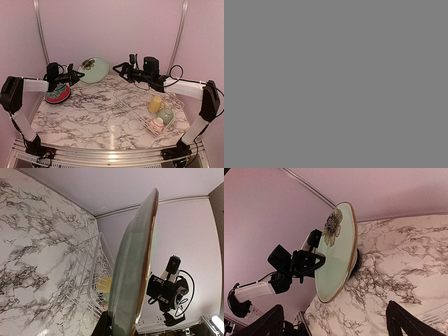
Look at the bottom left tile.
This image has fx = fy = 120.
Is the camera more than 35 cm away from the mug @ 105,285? Yes
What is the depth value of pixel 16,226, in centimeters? Around 21.0 cm
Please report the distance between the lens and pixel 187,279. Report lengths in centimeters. Around 76.3 cm
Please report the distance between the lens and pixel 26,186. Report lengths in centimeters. Around 24.0 cm
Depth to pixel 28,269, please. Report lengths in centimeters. Around 23.6 cm
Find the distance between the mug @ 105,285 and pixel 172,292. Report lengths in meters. Around 0.322 m
